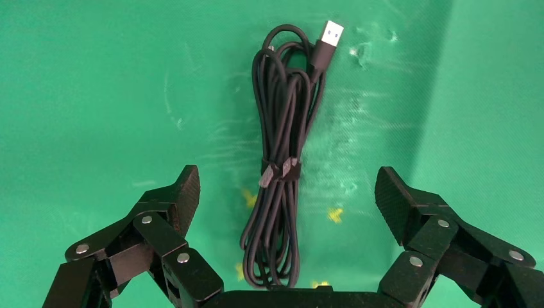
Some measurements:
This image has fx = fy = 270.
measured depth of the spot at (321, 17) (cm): 18
